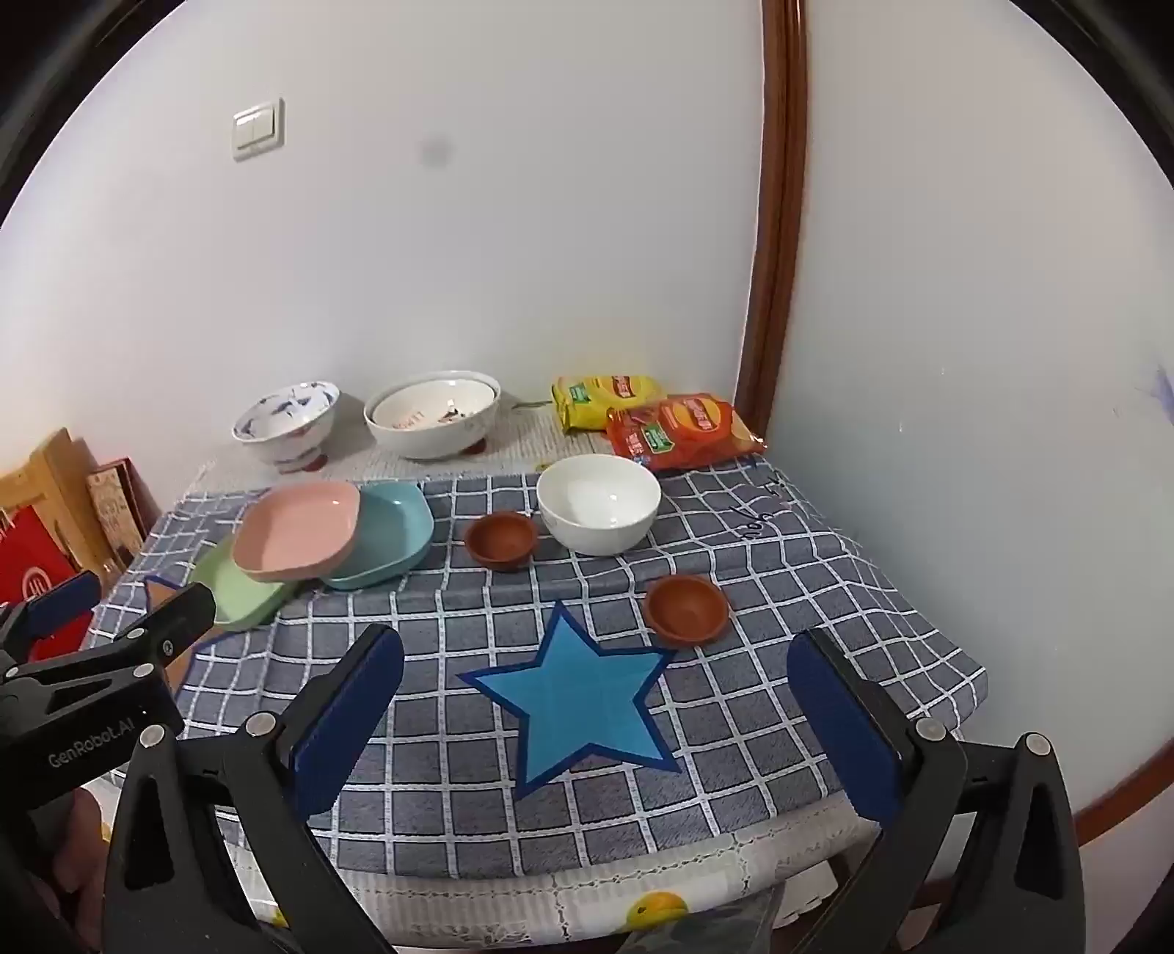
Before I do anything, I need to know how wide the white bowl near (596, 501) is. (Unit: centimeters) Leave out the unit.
11.9
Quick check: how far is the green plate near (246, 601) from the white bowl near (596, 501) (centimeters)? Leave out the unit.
40.1
